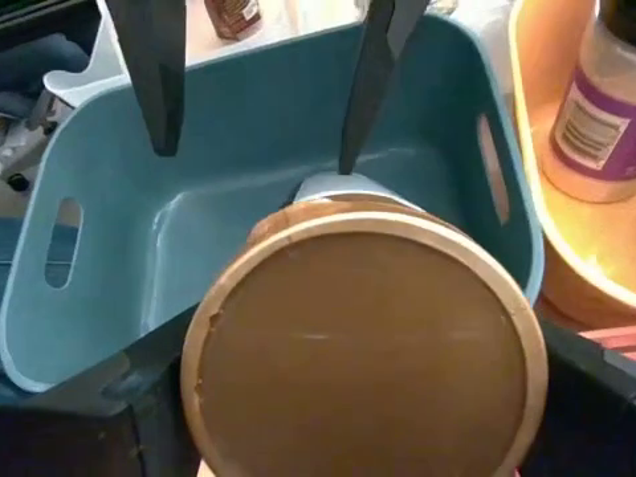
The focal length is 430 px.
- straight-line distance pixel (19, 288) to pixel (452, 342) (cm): 18
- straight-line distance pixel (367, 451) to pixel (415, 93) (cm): 18
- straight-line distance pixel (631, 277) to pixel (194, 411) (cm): 20
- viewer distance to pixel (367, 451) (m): 0.08
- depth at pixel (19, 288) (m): 0.18
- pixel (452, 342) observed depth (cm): 8
